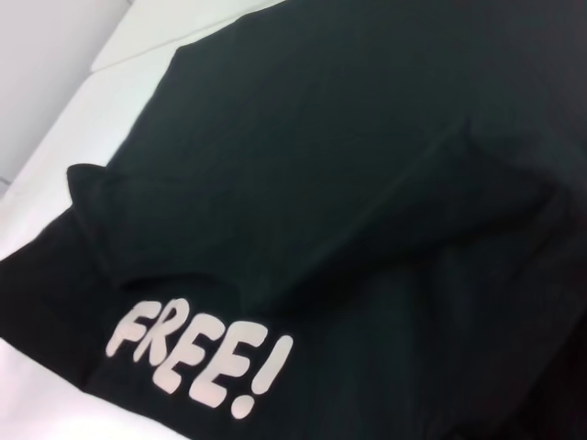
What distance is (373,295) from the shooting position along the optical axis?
292mm

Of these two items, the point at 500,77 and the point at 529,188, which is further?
the point at 500,77

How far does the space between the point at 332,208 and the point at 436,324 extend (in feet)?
0.40

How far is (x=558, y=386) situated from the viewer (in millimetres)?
215

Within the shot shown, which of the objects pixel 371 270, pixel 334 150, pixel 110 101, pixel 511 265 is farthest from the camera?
pixel 110 101

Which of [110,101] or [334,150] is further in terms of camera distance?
[110,101]

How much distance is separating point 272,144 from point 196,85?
20.6cm

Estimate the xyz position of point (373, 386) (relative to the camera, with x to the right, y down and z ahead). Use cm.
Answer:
(3.5, 7.7, 26.0)

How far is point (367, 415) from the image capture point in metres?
0.25

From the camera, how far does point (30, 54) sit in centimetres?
93.2

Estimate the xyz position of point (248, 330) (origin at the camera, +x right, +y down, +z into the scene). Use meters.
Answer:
(-0.031, 0.065, 0.334)

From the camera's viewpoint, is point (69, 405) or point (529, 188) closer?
point (529, 188)

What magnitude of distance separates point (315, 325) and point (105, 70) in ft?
2.39

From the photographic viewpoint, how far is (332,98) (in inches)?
16.95

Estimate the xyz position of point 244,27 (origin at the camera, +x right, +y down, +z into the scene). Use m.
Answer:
(-0.060, -0.215, 0.618)

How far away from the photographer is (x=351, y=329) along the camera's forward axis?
0.29m

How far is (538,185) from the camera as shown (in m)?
0.27

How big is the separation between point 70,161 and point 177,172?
292mm

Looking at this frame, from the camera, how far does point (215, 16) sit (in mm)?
708

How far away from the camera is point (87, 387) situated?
0.39 metres

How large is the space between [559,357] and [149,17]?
2.782 feet

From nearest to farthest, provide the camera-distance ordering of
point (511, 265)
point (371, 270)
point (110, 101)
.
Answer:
point (511, 265)
point (371, 270)
point (110, 101)

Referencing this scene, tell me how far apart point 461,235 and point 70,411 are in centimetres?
30.6
